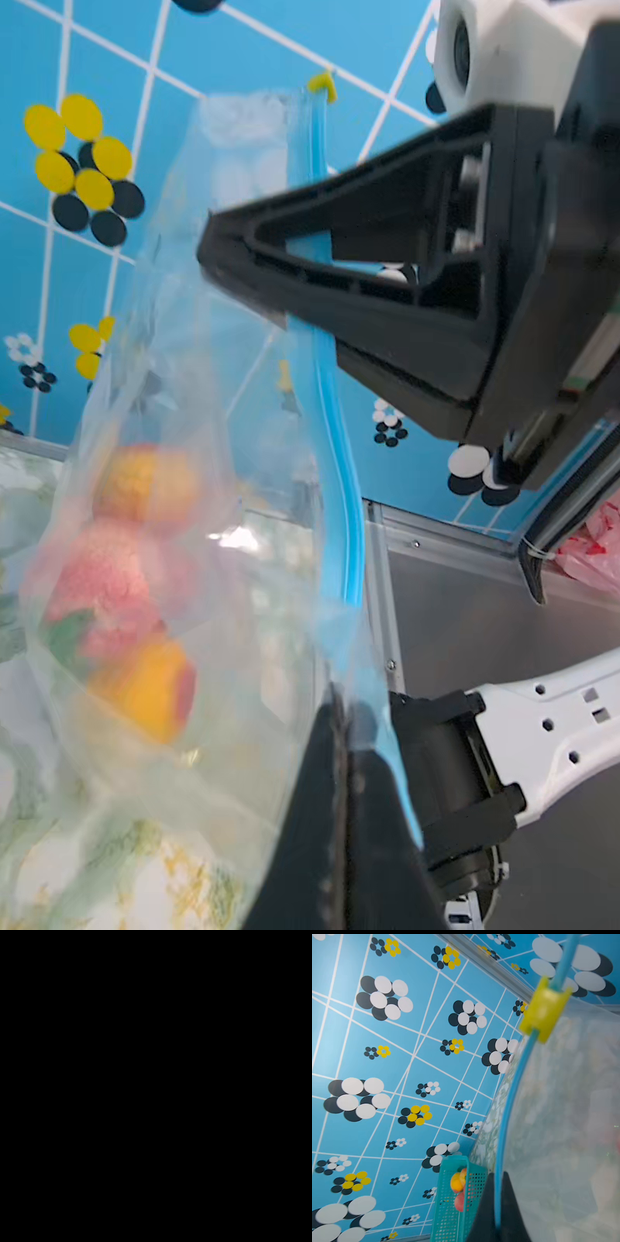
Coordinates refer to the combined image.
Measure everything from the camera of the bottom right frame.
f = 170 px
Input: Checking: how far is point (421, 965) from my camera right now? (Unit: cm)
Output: Depth: 53.5 cm.
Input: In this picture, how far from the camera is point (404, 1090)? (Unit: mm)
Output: Around 657 mm.
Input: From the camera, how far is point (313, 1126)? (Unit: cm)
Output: Approximately 60.7 cm.
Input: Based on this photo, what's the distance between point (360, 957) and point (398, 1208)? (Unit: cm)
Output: That's roughly 89.2 cm.
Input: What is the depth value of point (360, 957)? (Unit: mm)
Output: I'd estimate 495 mm.
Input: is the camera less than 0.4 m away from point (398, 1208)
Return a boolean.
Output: False
